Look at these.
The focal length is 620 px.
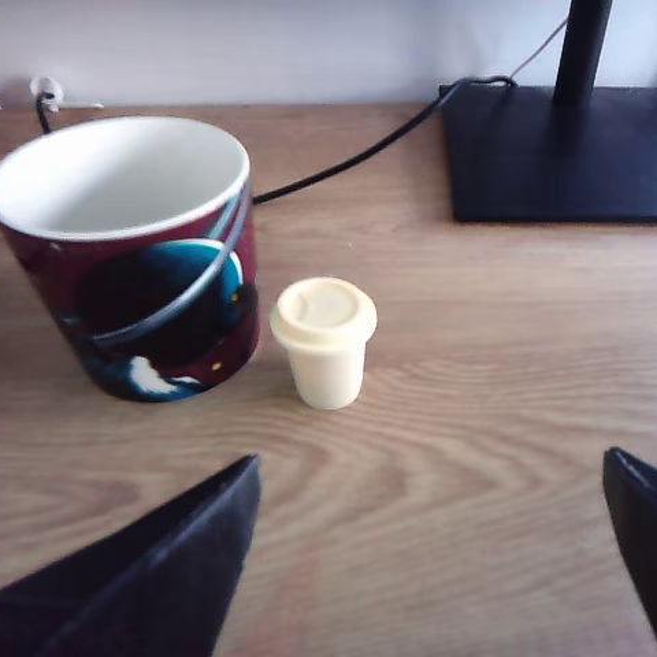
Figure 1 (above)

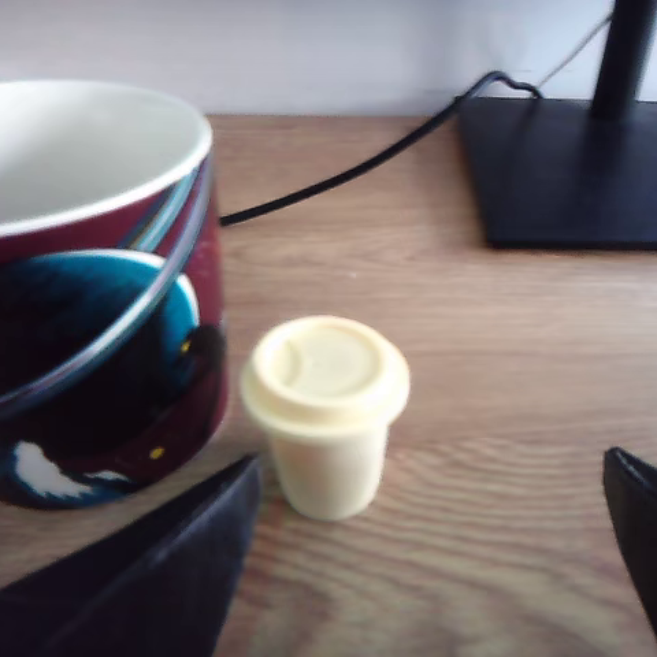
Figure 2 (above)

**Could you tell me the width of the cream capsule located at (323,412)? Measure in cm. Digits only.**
3.5

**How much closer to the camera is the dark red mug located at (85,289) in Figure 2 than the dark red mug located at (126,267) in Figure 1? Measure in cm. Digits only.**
7.4

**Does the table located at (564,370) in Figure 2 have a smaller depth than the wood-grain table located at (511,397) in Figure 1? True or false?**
true

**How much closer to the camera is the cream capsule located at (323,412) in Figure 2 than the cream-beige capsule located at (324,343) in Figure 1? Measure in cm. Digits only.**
8.3

